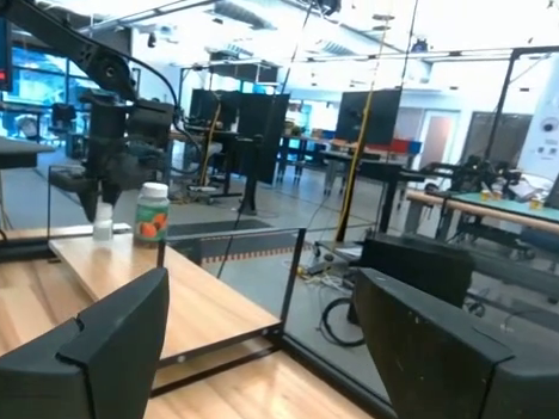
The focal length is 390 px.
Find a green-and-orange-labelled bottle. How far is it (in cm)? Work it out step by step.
Position in the image: (153, 214)
Opposite edges: (136, 211), (169, 211)
Size in pixels = 169 - 136 = 33 px
Actual size ≈ 5.9 cm
Distance = focal length · actual size / size in pixels = 390 · 5.9 / 33 = 69.7 cm
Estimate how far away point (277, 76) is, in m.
4.796
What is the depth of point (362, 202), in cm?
444.1
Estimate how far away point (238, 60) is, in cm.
481.4
